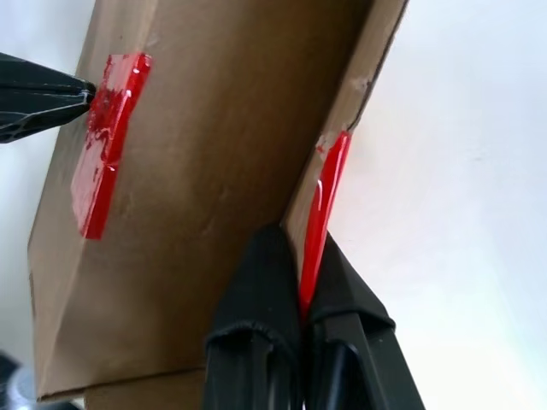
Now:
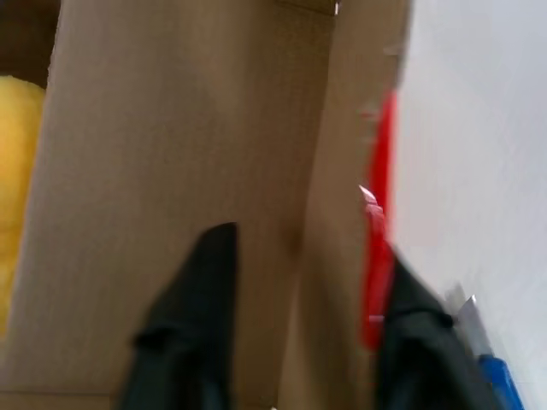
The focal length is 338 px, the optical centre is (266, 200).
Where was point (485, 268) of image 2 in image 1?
out of view
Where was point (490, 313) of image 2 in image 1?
out of view
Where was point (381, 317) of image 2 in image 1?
on the gripper
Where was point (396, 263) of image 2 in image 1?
on the gripper
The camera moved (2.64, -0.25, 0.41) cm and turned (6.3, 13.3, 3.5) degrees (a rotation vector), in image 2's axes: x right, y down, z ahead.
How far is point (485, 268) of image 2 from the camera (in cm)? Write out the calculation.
Same point in image 1: out of view, so can't triangulate
Depth ~ 15.9 cm
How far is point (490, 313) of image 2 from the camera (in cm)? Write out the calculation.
Same point in image 1: out of view, so can't triangulate
Depth ~ 15.7 cm
